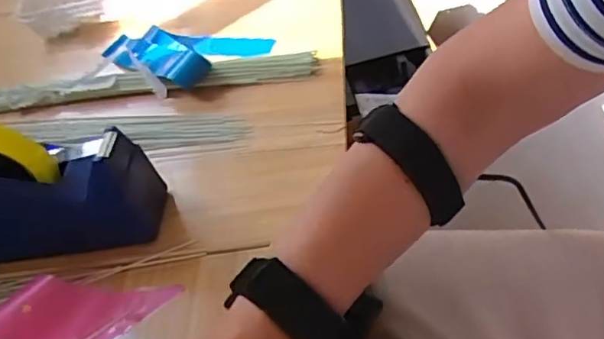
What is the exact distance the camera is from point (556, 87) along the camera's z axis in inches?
11.07

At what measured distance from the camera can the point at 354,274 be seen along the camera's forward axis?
28.9 cm

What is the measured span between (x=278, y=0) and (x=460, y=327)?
56.3 cm

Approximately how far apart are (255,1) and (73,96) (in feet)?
0.890

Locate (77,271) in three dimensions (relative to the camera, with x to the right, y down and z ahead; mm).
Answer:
(-194, 90, 564)

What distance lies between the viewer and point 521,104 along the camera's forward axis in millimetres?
287

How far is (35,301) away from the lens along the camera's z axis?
516 mm

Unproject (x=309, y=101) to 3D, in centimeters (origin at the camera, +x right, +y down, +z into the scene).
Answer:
(1.1, -7.6, 66.1)

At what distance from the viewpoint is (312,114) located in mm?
645

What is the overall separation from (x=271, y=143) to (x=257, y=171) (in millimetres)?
52

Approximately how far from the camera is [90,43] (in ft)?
2.746

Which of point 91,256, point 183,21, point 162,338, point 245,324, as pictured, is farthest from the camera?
point 183,21

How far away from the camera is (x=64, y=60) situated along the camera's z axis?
0.824 metres

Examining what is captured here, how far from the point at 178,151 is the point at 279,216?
0.156m

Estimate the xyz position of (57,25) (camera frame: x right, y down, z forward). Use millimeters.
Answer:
(-315, -191, 839)

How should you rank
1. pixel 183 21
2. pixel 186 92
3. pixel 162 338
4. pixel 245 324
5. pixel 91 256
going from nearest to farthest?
pixel 245 324, pixel 162 338, pixel 91 256, pixel 186 92, pixel 183 21

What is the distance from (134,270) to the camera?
21.62 inches

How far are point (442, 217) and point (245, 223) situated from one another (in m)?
0.276

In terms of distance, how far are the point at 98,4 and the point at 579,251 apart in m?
0.676

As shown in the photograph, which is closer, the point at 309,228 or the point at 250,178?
the point at 309,228

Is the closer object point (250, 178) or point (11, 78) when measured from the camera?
point (250, 178)

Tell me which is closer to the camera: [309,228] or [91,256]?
[309,228]

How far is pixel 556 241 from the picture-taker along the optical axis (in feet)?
1.502
